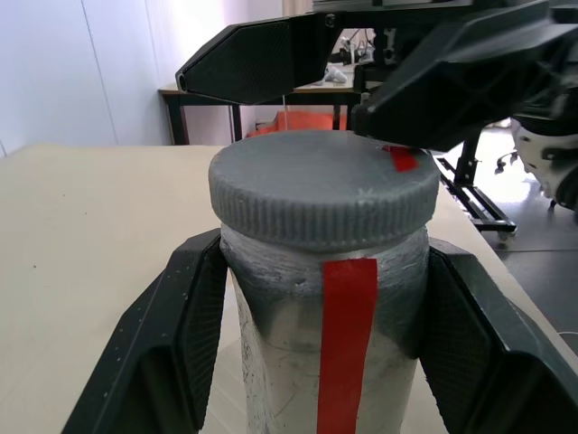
The estimated depth of the spot at 373,397 from the camera is 79 mm.
A string stretched from the spot at 538,97 to the spot at 333,359 would measure 75 mm.
Of the pair the spot at 244,230 and the spot at 476,241, the one farther out is the spot at 476,241.
Between the spot at 274,271 and the spot at 218,91, the one that lies farther from the camera is the spot at 218,91.
The segment joining the spot at 274,271 and the spot at 218,91 has a length of 77 mm.
The straight-line distance between the spot at 476,241 and the spot at 373,397 is 373 mm.
The spot at 333,359 is at a depth of 71 mm.
